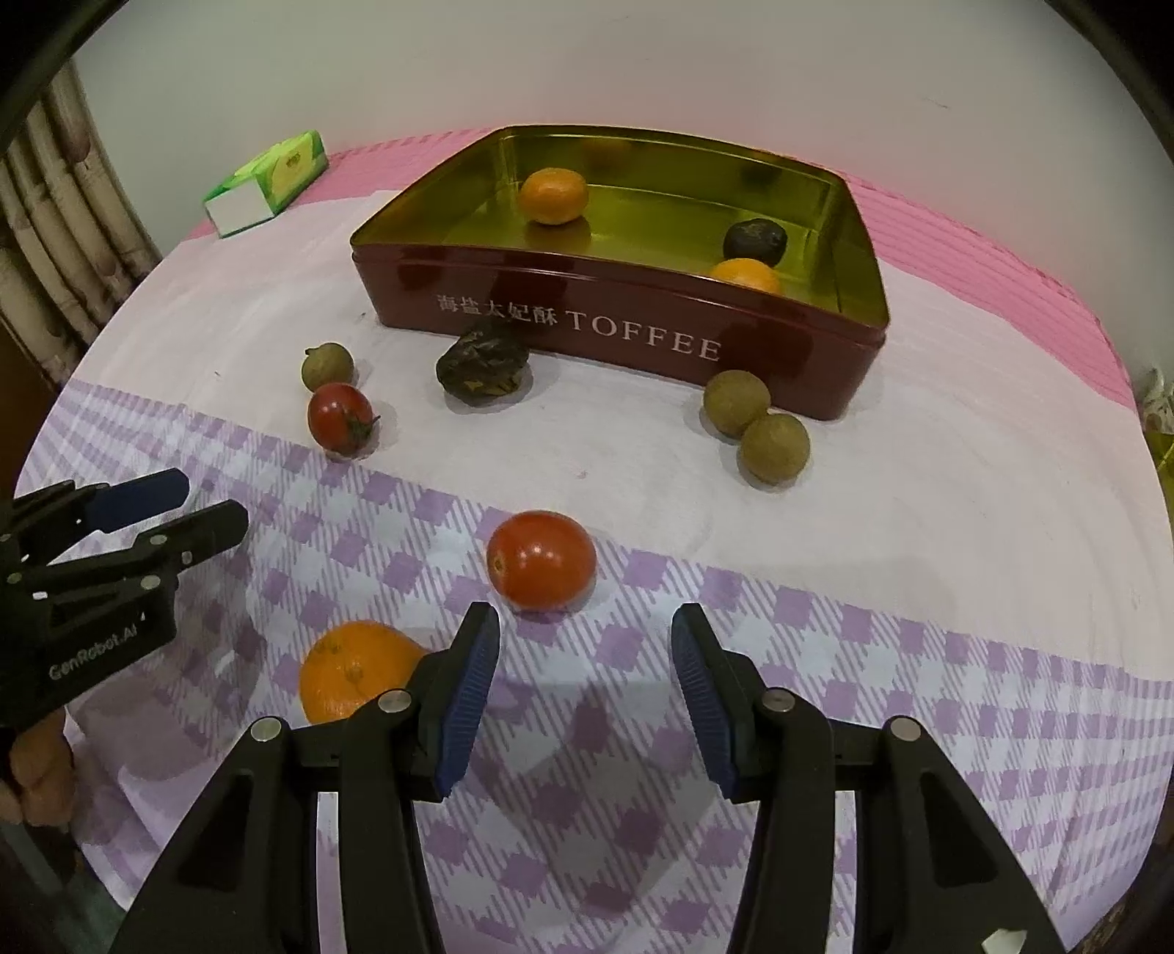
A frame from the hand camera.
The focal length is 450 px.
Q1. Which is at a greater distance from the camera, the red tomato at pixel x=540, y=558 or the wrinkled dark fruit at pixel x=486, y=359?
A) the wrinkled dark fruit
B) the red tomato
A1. A) the wrinkled dark fruit

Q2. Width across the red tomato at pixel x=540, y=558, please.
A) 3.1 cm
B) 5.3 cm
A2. A) 3.1 cm

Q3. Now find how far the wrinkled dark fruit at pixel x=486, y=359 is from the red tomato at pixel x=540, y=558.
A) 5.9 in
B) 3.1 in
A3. B) 3.1 in

